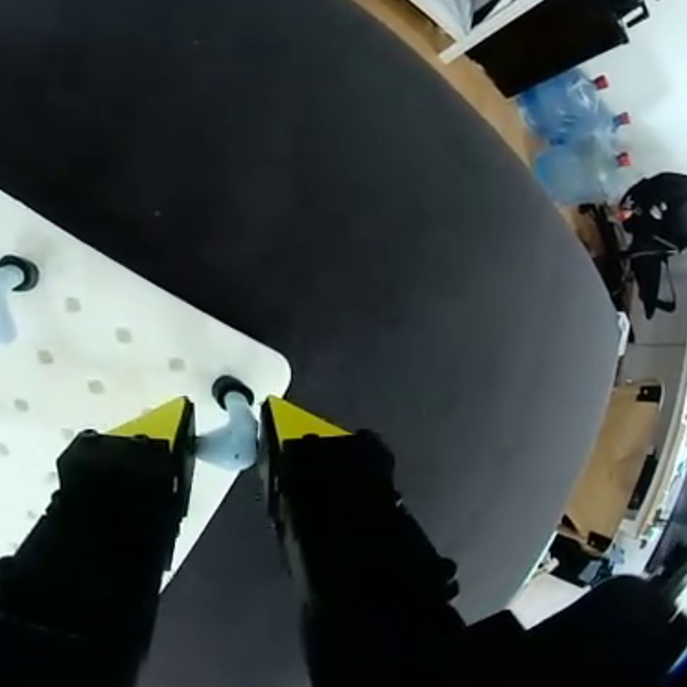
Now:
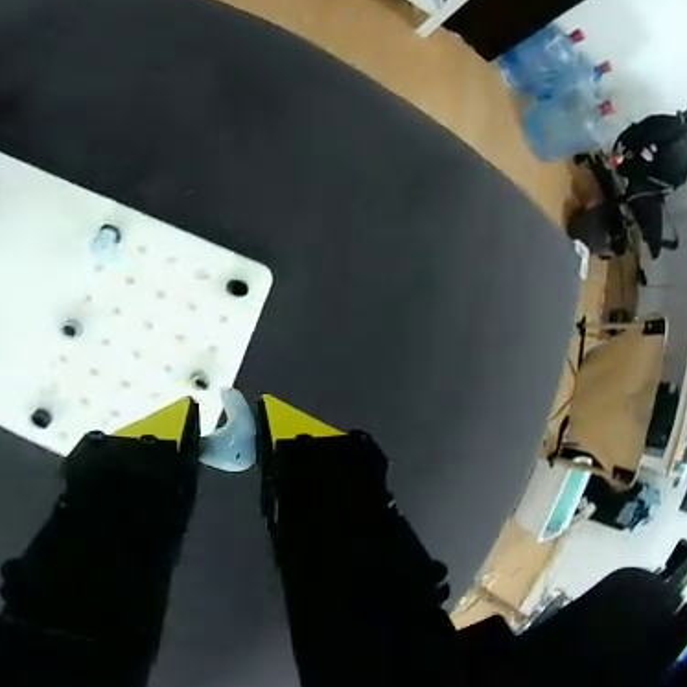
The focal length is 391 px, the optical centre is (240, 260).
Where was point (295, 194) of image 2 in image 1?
[340, 234]
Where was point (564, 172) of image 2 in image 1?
[571, 220]
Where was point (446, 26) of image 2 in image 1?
[469, 55]
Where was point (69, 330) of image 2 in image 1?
out of view
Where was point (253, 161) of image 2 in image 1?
[279, 170]
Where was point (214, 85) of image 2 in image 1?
[230, 43]
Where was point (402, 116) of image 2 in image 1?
[482, 139]
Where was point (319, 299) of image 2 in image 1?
[353, 403]
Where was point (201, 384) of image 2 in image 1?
hidden
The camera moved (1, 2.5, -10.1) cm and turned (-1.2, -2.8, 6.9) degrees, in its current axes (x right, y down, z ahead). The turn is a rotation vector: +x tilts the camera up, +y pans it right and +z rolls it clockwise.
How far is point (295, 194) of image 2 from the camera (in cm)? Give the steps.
In image 1: (340, 234)
Lens distortion: small
Without the rotation = (340, 234) rotated by (1.2, 2.8, -6.9) degrees = (356, 212)
Parallax in x = 356 - 295 = 61 px
Pixels from centre = 356 - 240 = 116 px
Depth = (focal length · move right - pixels from centre · move ahead) / parallax = (391 · 1 - 116 · (-10.1)) / 61 = (391 - (-1171.6)) / 61 = 1562.6 / 61 = 25.6 cm
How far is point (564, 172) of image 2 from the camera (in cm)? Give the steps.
In image 1: (571, 220)
Lens distortion: too large to triangulate
Estimated depth ≈ 139.6 cm
